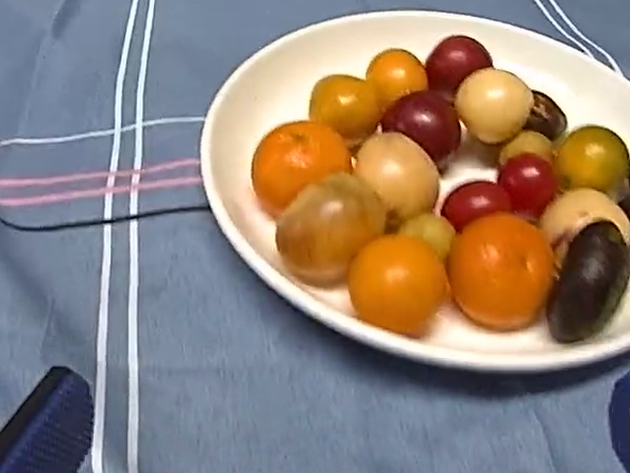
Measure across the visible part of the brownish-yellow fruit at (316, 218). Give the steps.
Real span: about 3.3 cm
Edges: (294, 200), (359, 253)
Span in the image = sqrt((359 - 294)^2 + (253 - 200)^2) = 84 px
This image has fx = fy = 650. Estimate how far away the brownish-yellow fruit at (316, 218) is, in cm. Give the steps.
Distance = focal length * real span / span in the image = 650 * 3.3 / 84 = 25.5 cm
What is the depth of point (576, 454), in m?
0.223
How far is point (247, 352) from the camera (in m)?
0.256
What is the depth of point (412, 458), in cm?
22.2
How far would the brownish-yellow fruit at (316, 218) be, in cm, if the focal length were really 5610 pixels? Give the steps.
Distance = focal length * real span / span in the image = 5610 * 3.3 / 84 = 220.4 cm
